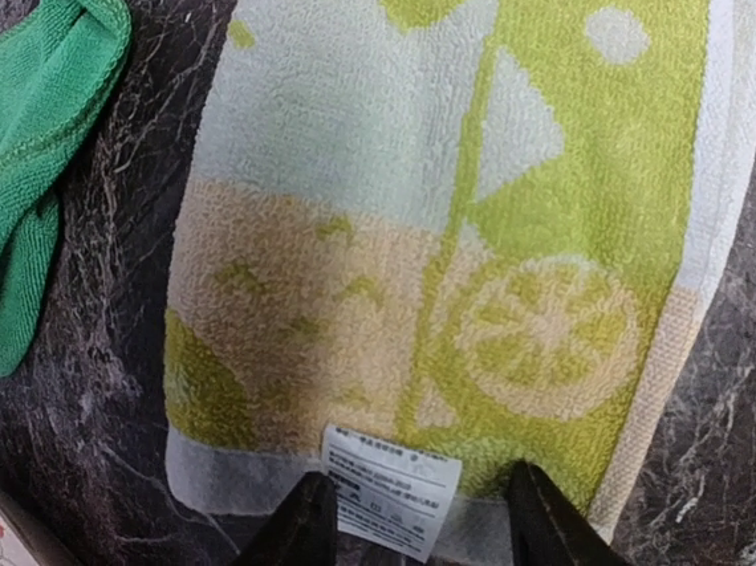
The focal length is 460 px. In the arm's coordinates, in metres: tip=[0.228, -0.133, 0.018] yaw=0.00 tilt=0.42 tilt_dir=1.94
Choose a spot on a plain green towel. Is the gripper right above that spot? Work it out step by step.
Plain green towel: pixel (63, 56)
Going straight down, the gripper lands at: (425, 485)
Gap right in the picture ≈ -0.103 m
Gap up in the picture ≈ 0.113 m
Picture right, in the arm's axes = (cos(yaw), sin(yaw)) = (cos(0.00), sin(0.00)) = (1.000, 0.000)
Picture up, in the arm's axes = (-sin(yaw), cos(yaw)) = (0.000, 1.000)
Move = gap right · picture right + gap up · picture up = -0.103 · (1.000, 0.000) + 0.113 · (0.000, 1.000) = (-0.103, 0.113) m
Goal = tip + move = (0.228, -0.133) + (-0.103, 0.113) = (0.125, -0.020) m
Length of the move = √((-0.103)² + 0.113²) = 0.153 m
Lined up (within 0.02 m)? 0.153 ≥ 0.02, so no
